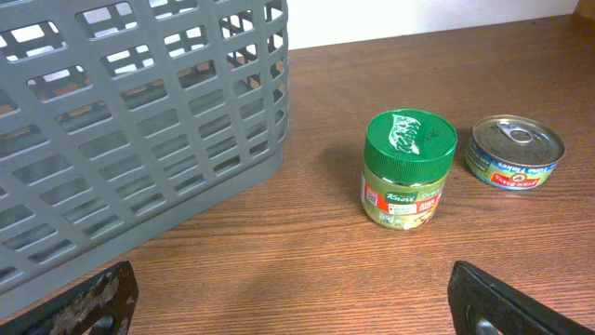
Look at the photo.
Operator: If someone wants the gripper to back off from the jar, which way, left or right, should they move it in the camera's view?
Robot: left
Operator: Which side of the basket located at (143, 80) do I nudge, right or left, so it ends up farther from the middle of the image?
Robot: right
